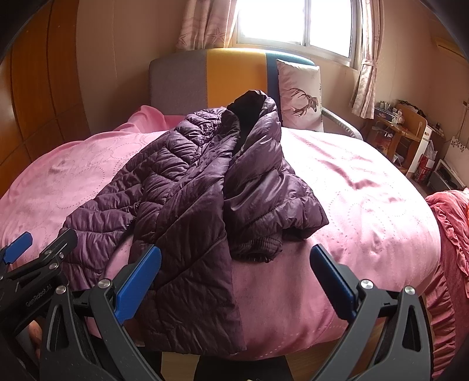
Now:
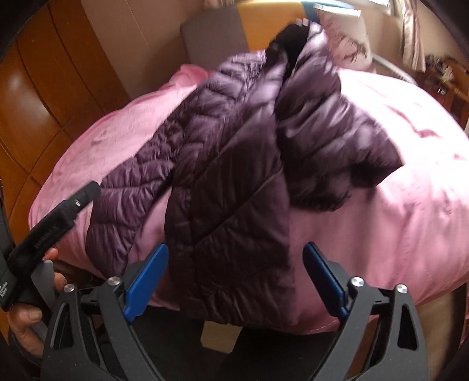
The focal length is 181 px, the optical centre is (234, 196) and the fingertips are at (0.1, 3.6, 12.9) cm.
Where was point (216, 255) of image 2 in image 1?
[176, 297]
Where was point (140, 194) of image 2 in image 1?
[104, 241]
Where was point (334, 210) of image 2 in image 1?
[268, 261]
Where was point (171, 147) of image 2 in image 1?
[130, 199]
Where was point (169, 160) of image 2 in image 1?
[129, 212]
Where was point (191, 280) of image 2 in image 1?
[155, 318]
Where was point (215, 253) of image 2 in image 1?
[175, 296]
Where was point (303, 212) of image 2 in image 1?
[242, 264]
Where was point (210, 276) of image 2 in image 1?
[172, 314]
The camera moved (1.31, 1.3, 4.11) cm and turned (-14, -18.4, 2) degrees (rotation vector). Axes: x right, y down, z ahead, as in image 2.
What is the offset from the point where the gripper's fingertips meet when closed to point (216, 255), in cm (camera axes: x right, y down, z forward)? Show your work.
Match in image 1: (176, 297)
Lens distortion: too large to triangulate
Estimated depth ≈ 13.5 cm
Right of the camera ≈ -1.4 cm
Down from the camera ≈ 4.6 cm
Offset = (right, down, depth) − fingertips = (-1.4, 4.6, 13.5) − (0.1, 3.6, 12.9) = (-1.5, 1.0, 0.6) cm
Between the fingers? maybe
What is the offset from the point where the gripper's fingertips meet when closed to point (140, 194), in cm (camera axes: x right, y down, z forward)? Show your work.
Match in image 1: (104, 241)
Lens distortion: too large to triangulate
Estimated depth ≈ 20.2 cm
Right of the camera ≈ -11.6 cm
Down from the camera ≈ -0.2 cm
Offset = (right, down, depth) − fingertips = (-11.6, -0.2, 20.2) − (0.1, 3.6, 12.9) = (-11.7, -3.8, 7.3) cm
Between the fingers? no
